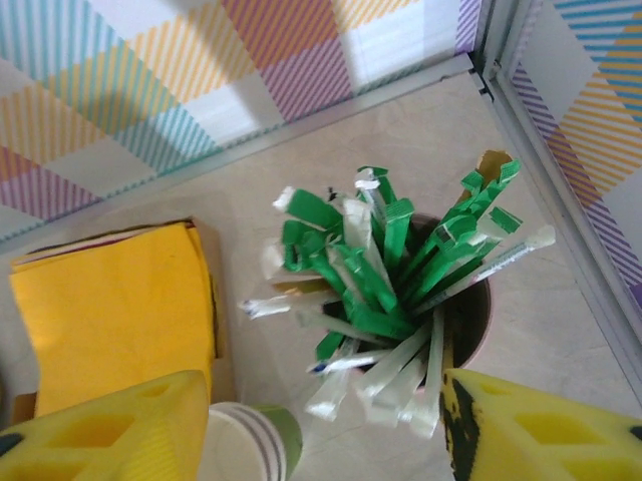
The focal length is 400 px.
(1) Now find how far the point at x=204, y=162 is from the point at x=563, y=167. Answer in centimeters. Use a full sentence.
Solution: Taking depth into account, the point at x=563, y=167 and the point at x=204, y=162 are 41.3 centimetres apart.
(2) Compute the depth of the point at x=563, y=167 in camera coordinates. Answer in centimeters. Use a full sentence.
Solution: The depth at the point at x=563, y=167 is 42.3 centimetres.
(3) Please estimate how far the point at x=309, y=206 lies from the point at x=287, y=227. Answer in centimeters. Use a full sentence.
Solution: A straight line from the point at x=309, y=206 to the point at x=287, y=227 would be 1.7 centimetres long.
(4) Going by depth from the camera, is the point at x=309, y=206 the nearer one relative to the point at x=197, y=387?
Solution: no
